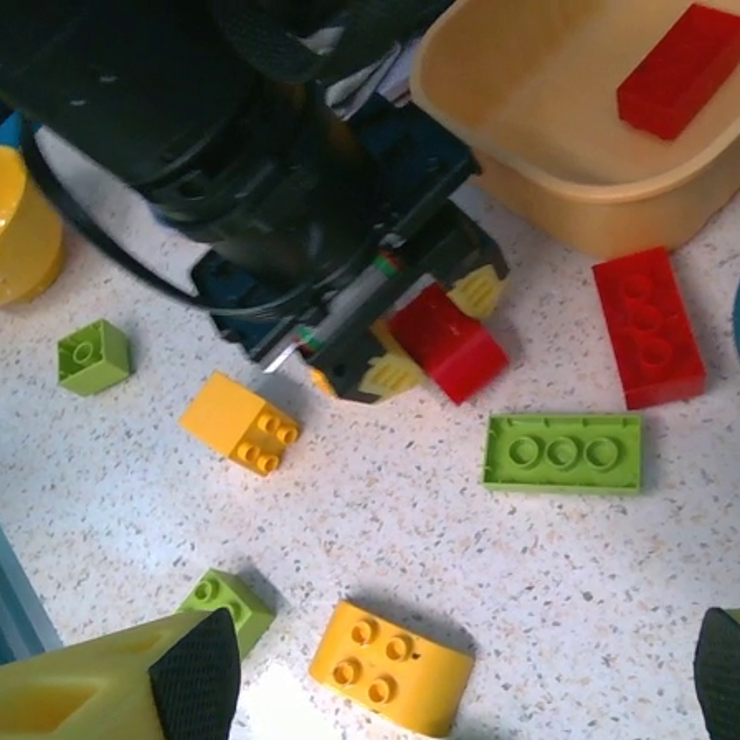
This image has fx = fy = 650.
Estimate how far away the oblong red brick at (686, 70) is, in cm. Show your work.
True size ≈ 3.7 cm
Opposite edges: (657, 45), (714, 95)
Size in the image = sqrt((714 - 657)^2 + (95 - 45)^2) = 76 px
Depth = focal length * true size / size in the image = 650 * 3.7 / 76 = 31.6 cm
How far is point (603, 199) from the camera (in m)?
0.243
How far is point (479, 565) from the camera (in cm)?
26.8
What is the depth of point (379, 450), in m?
0.305
